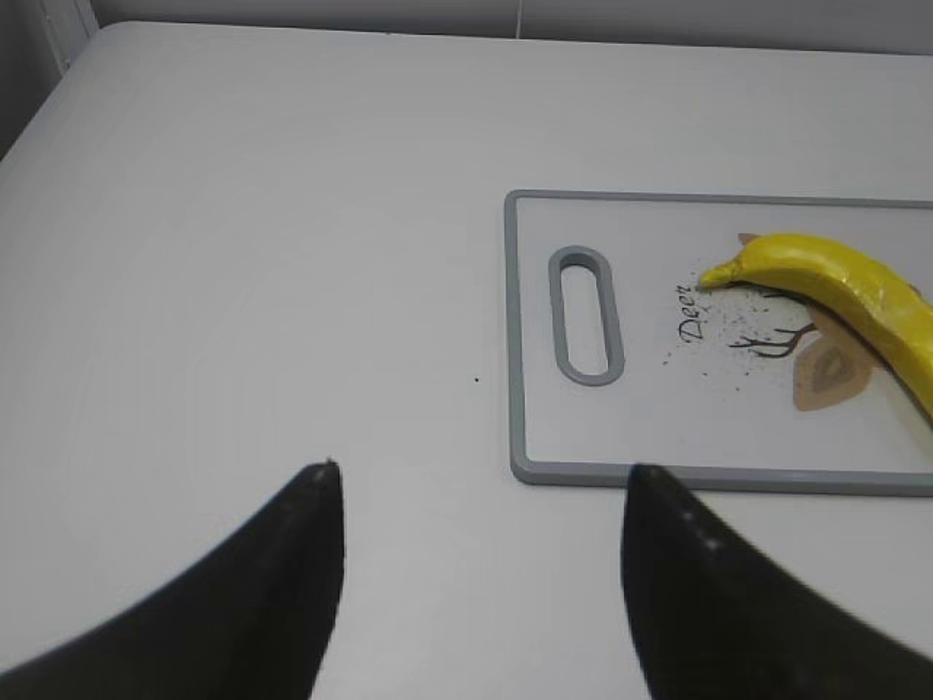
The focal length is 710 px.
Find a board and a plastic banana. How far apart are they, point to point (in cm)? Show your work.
Board: at (739, 387), depth ≈ 40.9 cm
Plastic banana: at (818, 269), depth ≈ 43.2 cm
Gap in the image plane ≈ 8.8 cm
Depth gap = 43.2 - 40.9 = 2.3 cm
Total distance = √(gap in the image plane² + depth gap²) = √(8.8² + 2.3²) = 9.1 cm
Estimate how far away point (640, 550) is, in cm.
10.9
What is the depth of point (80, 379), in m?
0.404
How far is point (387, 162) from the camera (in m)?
0.536
